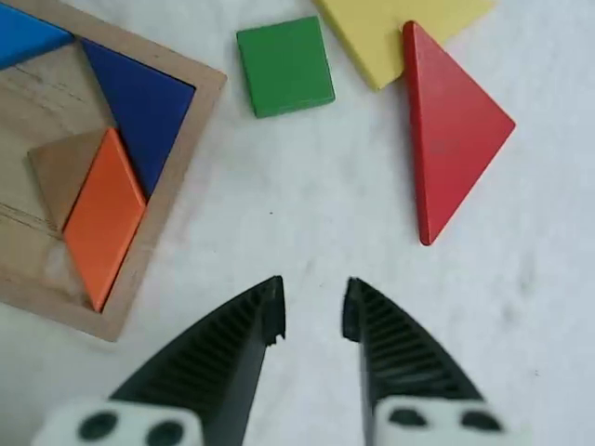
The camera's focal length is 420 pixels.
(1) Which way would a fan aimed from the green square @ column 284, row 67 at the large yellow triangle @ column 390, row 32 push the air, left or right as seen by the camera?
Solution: right
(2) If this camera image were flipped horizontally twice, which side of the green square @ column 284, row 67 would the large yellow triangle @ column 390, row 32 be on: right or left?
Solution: right
